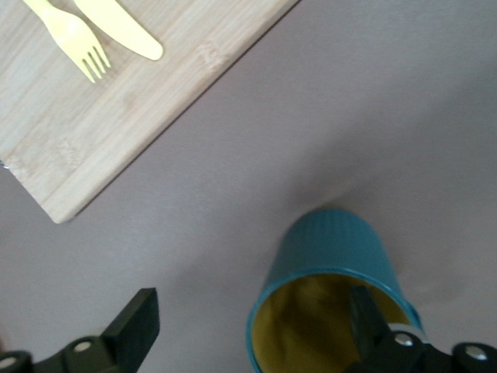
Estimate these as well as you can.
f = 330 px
<question>Someone sharing the camera's viewpoint is told to glance toward the teal cup located at x=331, y=252. With 12 o'clock straight ahead, should they glance nearer 9 o'clock or 3 o'clock?
[A] 9 o'clock
[B] 3 o'clock</question>
<answer>B</answer>
<question>If the teal cup located at x=331, y=252 were shoved to the right across the picture, would it head toward the edge or the middle?
[A] the middle
[B] the edge</question>
<answer>B</answer>
